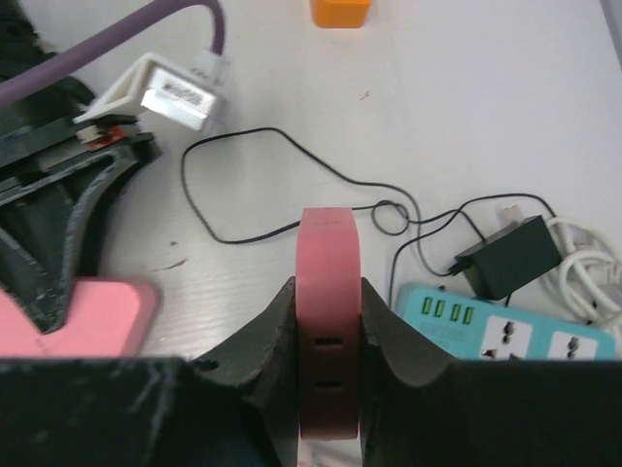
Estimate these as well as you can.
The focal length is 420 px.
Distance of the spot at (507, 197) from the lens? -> about 371 mm
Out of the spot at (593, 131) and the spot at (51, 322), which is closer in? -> the spot at (51, 322)
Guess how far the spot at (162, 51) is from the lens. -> about 351 mm
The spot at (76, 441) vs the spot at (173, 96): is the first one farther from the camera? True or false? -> false
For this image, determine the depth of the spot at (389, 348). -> about 83 mm
